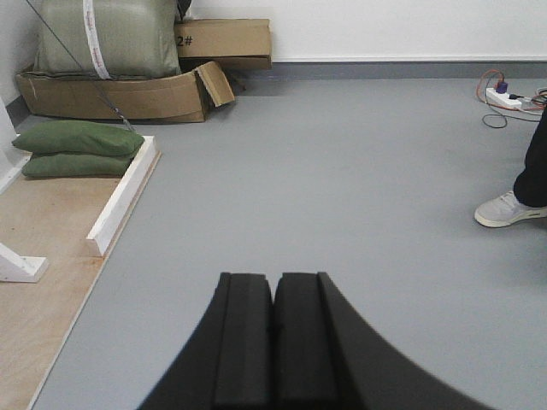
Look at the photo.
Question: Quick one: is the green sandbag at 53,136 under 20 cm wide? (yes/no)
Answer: Yes

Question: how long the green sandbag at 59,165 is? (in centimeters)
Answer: 42.9 cm

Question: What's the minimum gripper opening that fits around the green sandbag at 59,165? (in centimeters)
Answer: 9.4 cm

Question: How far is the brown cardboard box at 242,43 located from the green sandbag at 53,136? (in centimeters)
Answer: 101.4 cm

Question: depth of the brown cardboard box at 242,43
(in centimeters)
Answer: 217.8 cm

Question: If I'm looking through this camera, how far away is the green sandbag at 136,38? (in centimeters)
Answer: 190.9 cm

